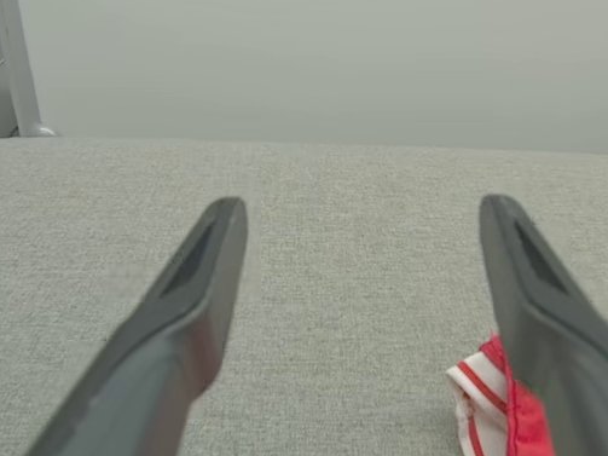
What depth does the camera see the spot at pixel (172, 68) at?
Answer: about 69.0 cm
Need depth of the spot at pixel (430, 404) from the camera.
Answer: about 25.8 cm
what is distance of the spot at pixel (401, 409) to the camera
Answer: about 25.6 cm
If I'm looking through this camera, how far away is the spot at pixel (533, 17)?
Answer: about 62.8 cm
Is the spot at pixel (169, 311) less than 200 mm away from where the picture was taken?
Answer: yes
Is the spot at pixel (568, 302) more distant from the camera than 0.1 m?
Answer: no
